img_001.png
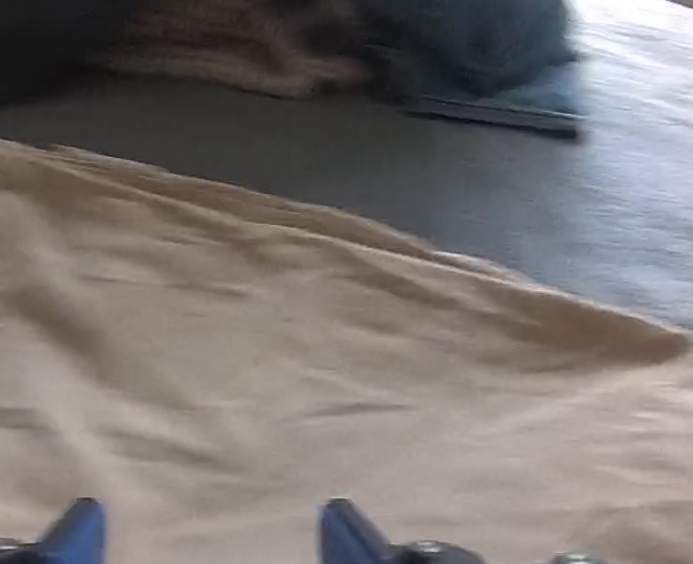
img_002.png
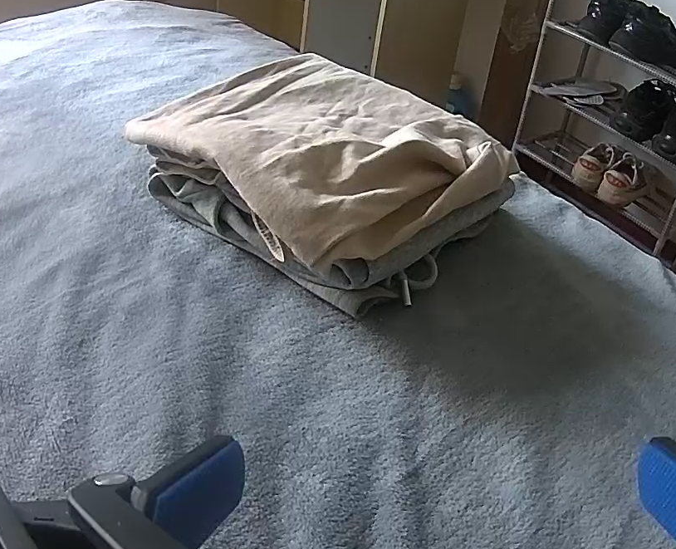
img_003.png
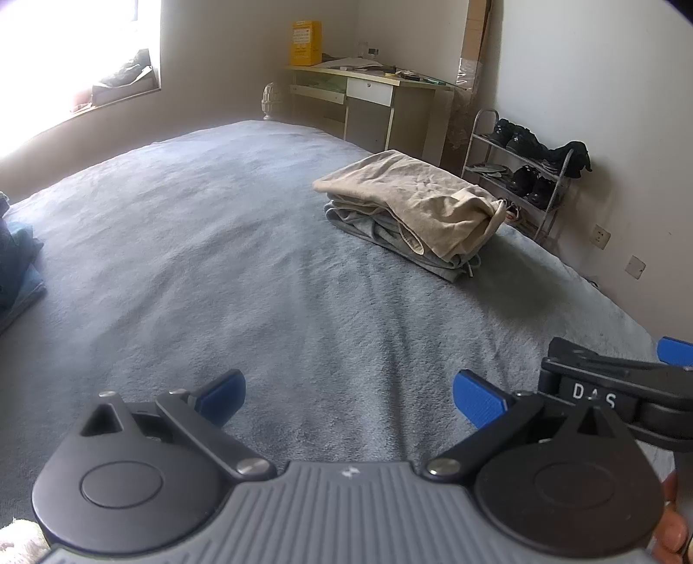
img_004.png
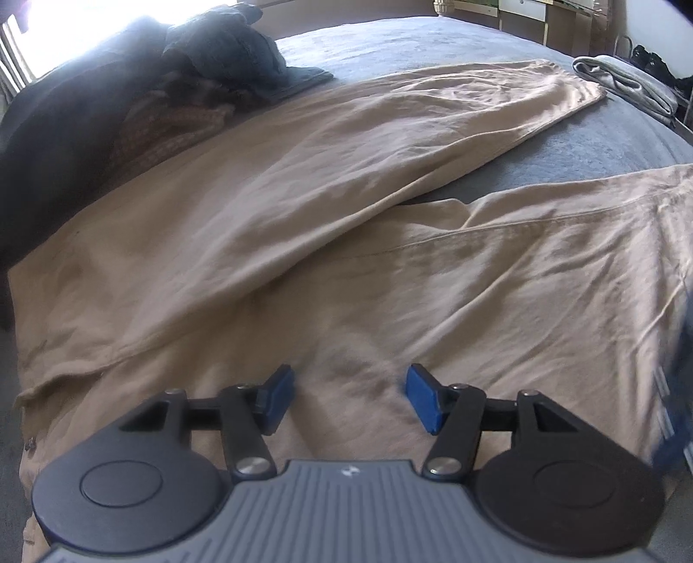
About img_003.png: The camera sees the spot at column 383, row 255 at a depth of 17.8 in.
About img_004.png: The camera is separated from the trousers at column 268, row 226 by 7.6 in.
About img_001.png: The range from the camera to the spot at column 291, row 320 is 11.2 in.
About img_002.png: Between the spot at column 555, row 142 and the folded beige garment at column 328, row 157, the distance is 48.1 in.
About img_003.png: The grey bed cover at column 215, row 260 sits 16.5 in from the camera.
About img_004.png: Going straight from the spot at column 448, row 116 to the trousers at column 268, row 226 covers 8.3 in.
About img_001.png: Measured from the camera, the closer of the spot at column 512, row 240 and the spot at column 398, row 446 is the spot at column 398, row 446.
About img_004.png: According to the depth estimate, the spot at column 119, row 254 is 8.7 in from the camera.
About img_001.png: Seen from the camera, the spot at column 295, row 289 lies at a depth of 11.8 in.
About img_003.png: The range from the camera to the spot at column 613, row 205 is 40.7 in.
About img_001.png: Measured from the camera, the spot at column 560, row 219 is 15.0 in away.
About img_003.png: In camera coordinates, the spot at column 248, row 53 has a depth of 54.9 in.
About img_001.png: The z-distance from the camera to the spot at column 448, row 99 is 18.3 in.
